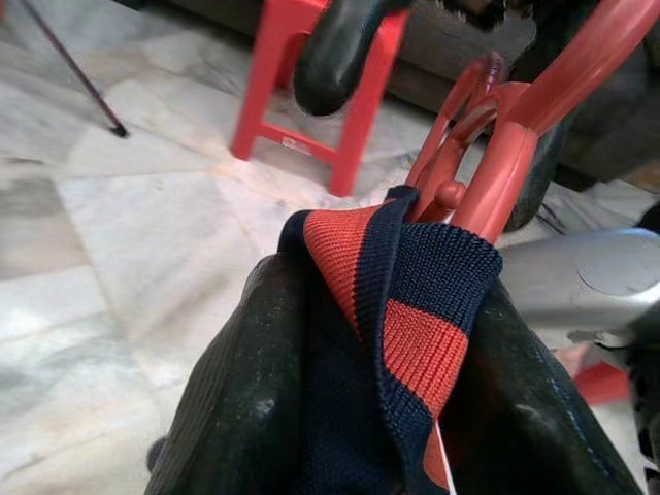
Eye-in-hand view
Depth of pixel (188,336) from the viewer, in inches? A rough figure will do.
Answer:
approximately 32 in
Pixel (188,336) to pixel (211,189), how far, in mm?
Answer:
approximately 371 mm
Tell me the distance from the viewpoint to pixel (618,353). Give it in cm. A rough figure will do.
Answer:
approximately 28 cm
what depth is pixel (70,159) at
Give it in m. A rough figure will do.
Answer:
approximately 0.93 m
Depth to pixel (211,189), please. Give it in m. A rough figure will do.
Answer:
approximately 1.01 m
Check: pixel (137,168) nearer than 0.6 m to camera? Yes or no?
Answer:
no
